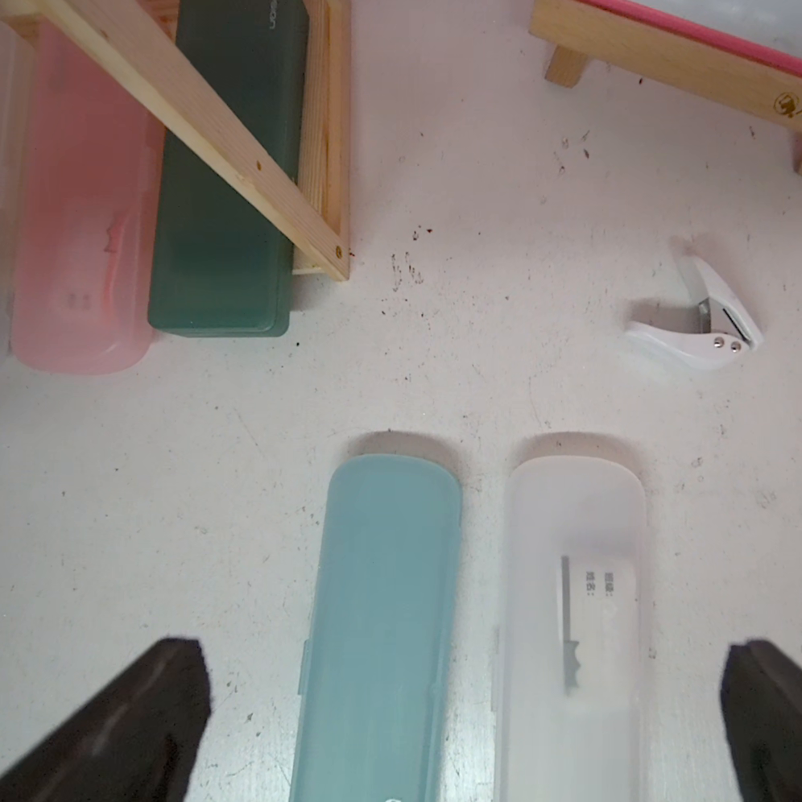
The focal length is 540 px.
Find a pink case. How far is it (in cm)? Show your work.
Location: (83, 330)
Endpoints: (22, 195), (156, 204)
Size in pixels = sqrt((156 - 22)^2 + (204 - 195)^2) = 134 px
Physical size: about 8.2 cm
Depth = focal length * physical size / size in pixels = 540 * 8.2 / 134 = 33.0 cm
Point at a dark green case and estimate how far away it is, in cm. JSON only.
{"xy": [222, 256], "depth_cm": 29.2}
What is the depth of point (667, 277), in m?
0.317
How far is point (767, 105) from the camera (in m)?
0.271
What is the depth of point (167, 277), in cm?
29.5
